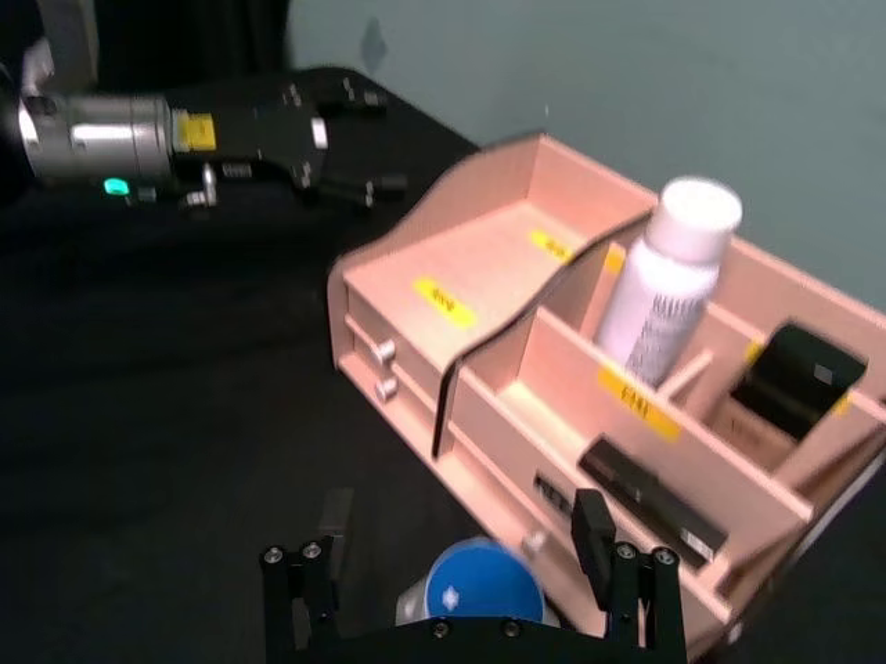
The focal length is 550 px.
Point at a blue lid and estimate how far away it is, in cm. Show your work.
Location: (478, 580)
Opposite edges: (429, 576), (536, 582)
Size in pixels = sqrt((536 - 429)^2 + (582 - 576)^2) = 107 px
True size ≈ 4.9 cm
Depth = focal length * true size / size in pixels = 550 * 4.9 / 107 = 25.2 cm
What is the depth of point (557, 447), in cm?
31.3
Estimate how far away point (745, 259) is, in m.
0.315
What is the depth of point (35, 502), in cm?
31.2
